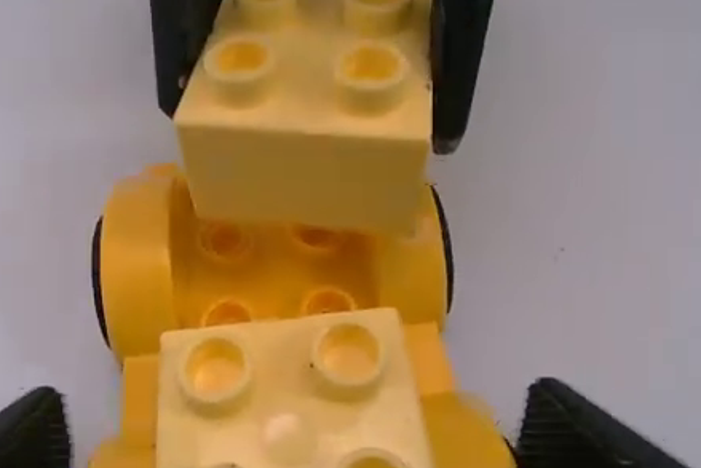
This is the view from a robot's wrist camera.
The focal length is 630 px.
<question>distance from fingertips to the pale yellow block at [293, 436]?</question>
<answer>The gap is 23 millimetres.</answer>
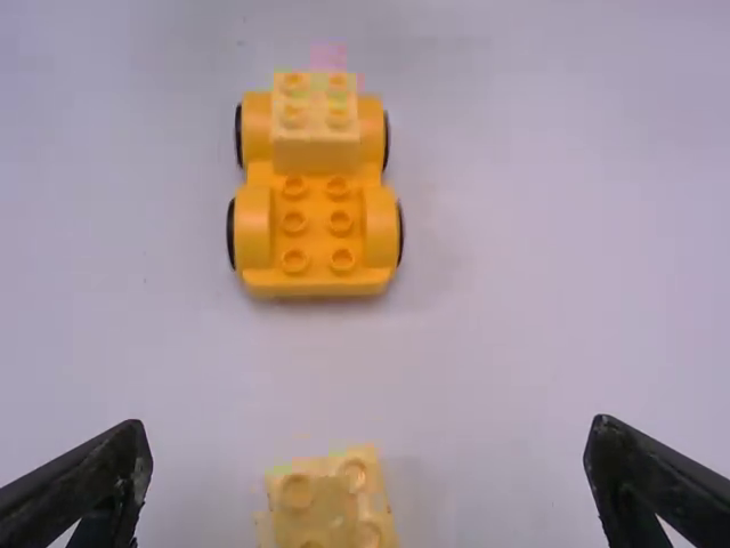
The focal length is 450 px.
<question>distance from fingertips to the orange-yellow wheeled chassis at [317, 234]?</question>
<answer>The gap is 84 millimetres.</answer>
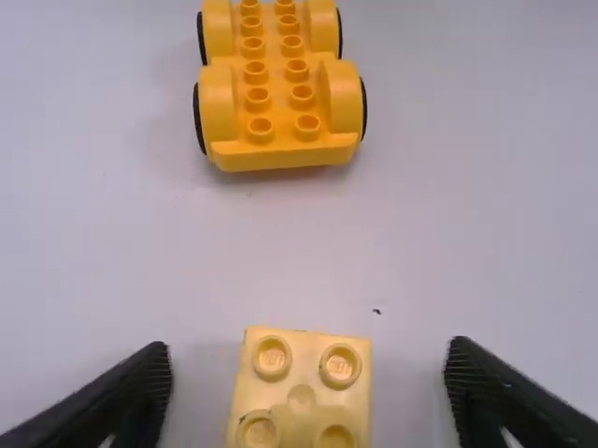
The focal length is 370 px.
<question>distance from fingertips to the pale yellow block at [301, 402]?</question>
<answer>The gap is 15 millimetres.</answer>
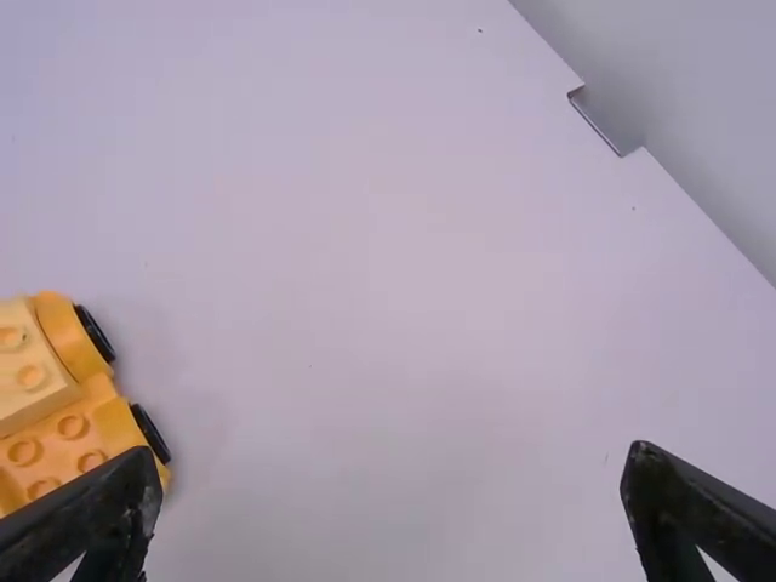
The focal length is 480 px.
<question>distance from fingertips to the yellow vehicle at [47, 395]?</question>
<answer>The gap is 135 millimetres.</answer>
